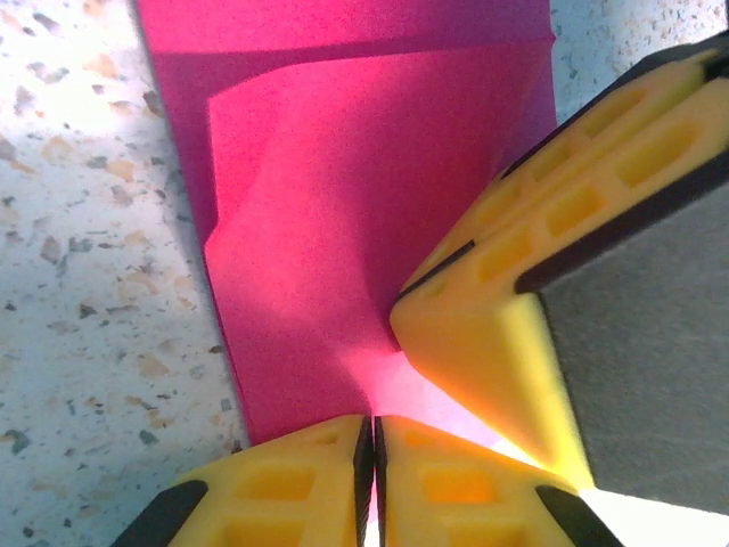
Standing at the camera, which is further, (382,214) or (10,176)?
(382,214)

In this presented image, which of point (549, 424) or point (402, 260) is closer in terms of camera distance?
point (549, 424)

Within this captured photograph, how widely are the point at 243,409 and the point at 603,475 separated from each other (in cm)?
5.8

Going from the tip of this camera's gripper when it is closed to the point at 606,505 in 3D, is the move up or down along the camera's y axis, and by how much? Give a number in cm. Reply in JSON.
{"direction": "down", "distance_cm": 4.6}

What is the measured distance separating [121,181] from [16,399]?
34mm

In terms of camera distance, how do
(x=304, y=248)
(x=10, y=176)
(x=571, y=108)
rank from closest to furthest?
1. (x=10, y=176)
2. (x=304, y=248)
3. (x=571, y=108)

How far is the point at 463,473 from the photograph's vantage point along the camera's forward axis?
2.69 inches

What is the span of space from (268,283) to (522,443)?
0.162 feet

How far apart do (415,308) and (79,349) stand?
0.053 meters

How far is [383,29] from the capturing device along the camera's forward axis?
85mm

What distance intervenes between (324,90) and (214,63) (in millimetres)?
19

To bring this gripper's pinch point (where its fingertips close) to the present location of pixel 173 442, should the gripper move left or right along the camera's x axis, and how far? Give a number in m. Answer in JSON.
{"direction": "left", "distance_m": 0.033}

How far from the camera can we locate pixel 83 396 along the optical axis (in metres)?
0.067

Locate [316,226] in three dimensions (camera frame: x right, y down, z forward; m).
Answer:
(-0.009, -0.009, 0.081)

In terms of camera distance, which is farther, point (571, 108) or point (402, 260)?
point (571, 108)

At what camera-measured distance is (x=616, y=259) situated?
47mm

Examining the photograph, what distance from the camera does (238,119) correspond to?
7.3cm

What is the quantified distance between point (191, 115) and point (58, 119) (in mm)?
18

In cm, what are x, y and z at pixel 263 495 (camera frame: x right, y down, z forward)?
(-1.6, 3.5, 6.9)

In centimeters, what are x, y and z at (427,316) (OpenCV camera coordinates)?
(1.0, 0.7, 7.3)

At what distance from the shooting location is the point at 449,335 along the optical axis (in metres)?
0.070

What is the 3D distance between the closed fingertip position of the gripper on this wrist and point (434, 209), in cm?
5.0

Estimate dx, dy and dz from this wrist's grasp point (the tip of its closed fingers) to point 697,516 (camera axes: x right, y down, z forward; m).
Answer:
(0.143, 0.072, 0.098)

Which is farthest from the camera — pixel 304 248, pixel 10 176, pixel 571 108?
pixel 571 108

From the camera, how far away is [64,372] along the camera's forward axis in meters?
0.065

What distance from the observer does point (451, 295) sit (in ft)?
0.226

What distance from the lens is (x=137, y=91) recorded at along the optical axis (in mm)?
66
